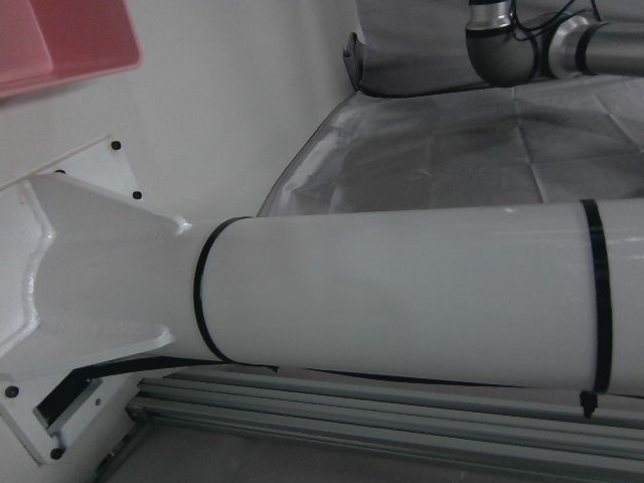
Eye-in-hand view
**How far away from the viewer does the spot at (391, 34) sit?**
Maybe 137.2 centimeters.

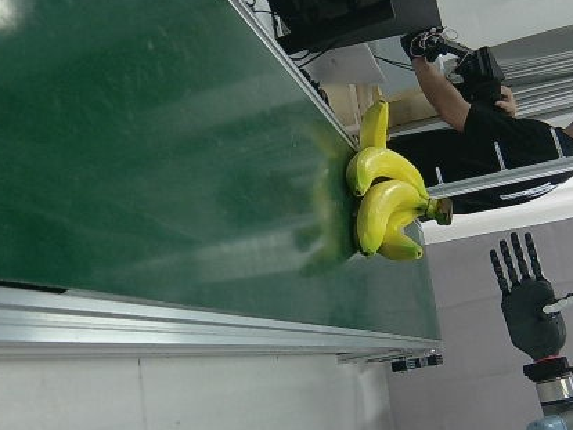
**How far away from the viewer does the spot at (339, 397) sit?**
Maybe 127.9 centimeters.

